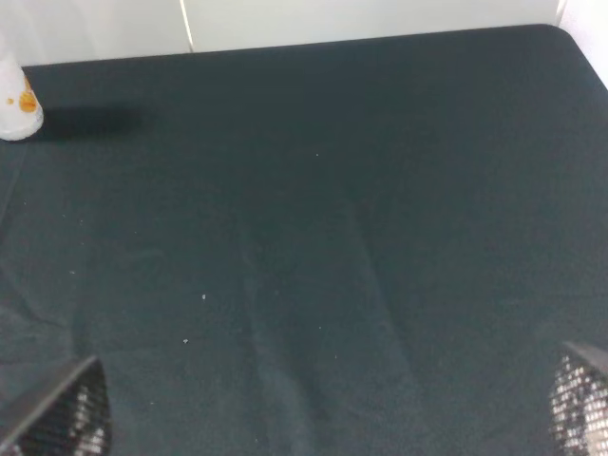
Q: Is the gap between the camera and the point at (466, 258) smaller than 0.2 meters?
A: no
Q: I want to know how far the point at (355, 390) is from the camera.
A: about 0.364 meters
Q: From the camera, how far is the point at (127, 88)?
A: about 0.574 meters
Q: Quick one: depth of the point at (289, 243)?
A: about 0.443 meters
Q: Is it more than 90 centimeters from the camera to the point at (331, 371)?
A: no
